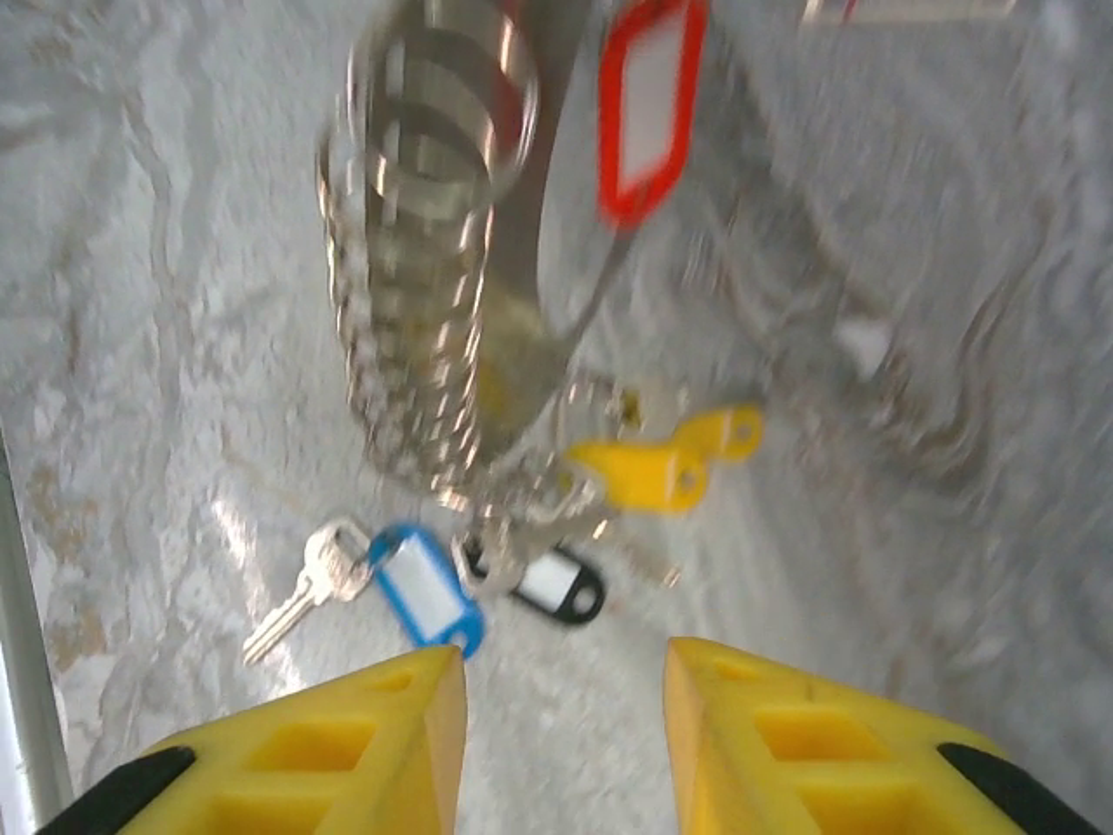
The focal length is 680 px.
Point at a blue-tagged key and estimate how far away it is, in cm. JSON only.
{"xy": [414, 574], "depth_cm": 21.5}
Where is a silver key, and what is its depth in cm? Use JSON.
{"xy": [338, 569], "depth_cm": 21.8}
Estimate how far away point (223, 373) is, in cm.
24.5
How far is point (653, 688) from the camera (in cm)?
20.4
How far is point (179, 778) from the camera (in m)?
0.061
